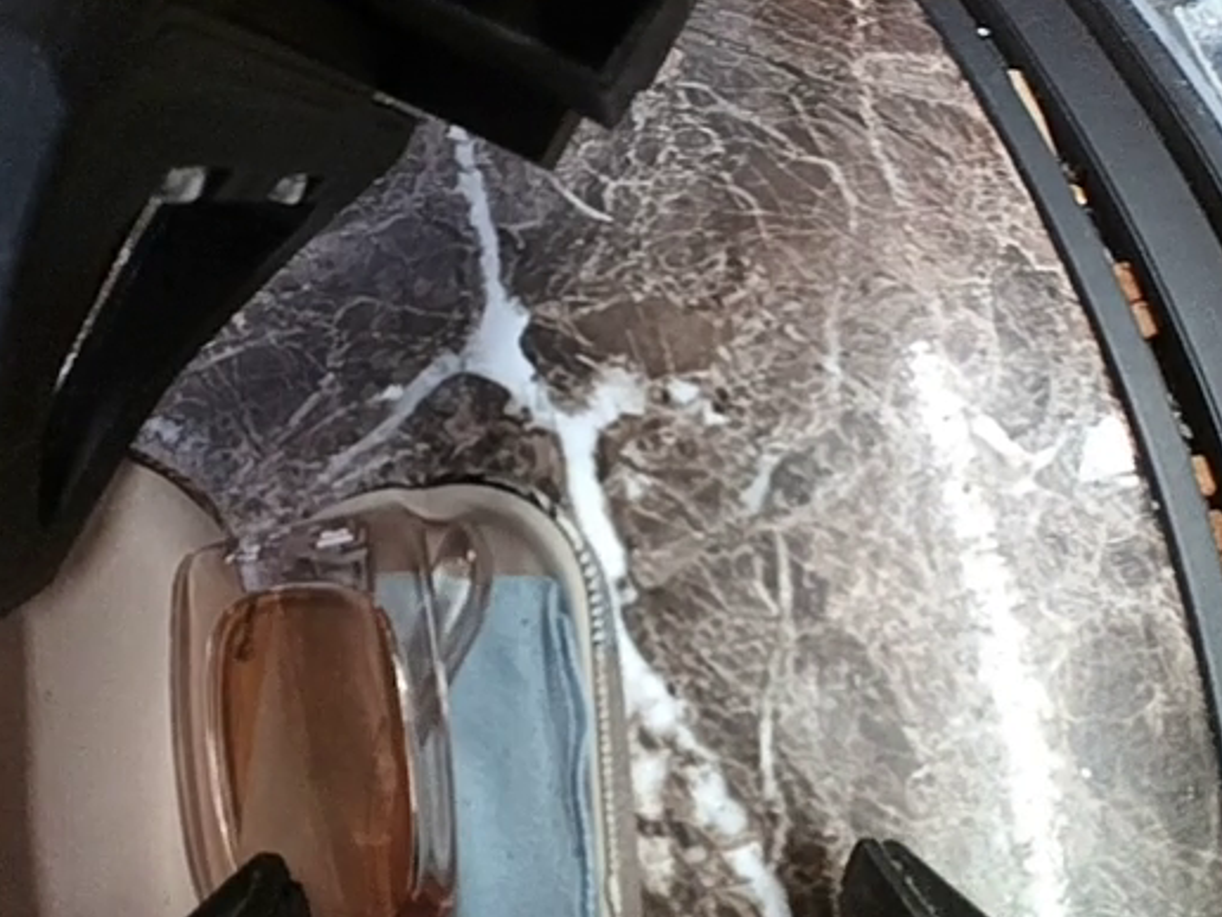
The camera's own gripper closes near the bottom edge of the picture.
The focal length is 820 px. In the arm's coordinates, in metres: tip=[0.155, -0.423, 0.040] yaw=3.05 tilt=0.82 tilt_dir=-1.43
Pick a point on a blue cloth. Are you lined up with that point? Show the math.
Blue cloth: pixel (522, 794)
Going straight down, the gripper lands at: (604, 882)
Gap right in the picture ≈ -0.012 m
Gap up in the picture ≈ 0.013 m
Picture right, in the arm's axes = (cos(yaw), sin(yaw)) = (cos(3.05), sin(3.05)) = (-0.996, 0.091)
Picture up, in the arm's axes = (-sin(yaw), cos(yaw)) = (-0.091, -0.996)
Move = gap right × picture right + gap up × picture up = -0.012 × (-0.996, 0.091) + 0.013 × (-0.091, -0.996) = (0.011, -0.014) m
Target = tip + move = (0.155, -0.423) + (0.011, -0.014) = (0.166, -0.437) m
Length of the move = √(0.011² + (-0.014)²) = 0.018 m
Lined up (within 0.02 m)? 0.018 < 0.02, so yes
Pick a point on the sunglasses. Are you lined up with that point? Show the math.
Sunglasses: pixel (309, 747)
Going straight down, the gripper lands at: (604, 882)
Gap right in the picture ≈ -0.046 m
Gap up in the picture ≈ 0.019 m
Picture right, in the arm's axes = (cos(yaw), sin(yaw)) = (cos(3.05), sin(3.05)) = (-0.996, 0.091)
Picture up, in the arm's axes = (-sin(yaw), cos(yaw)) = (-0.091, -0.996)
Move = gap right × picture right + gap up × picture up = -0.046 × (-0.996, 0.091) + 0.019 × (-0.091, -0.996) = (0.044, -0.023) m
Target = tip + move = (0.155, -0.423) + (0.044, -0.023) = (0.199, -0.446) m
Length of the move = √(0.044² + (-0.023)²) = 0.050 m
Lined up (within 0.02 m)? 0.050 ≥ 0.02, so no
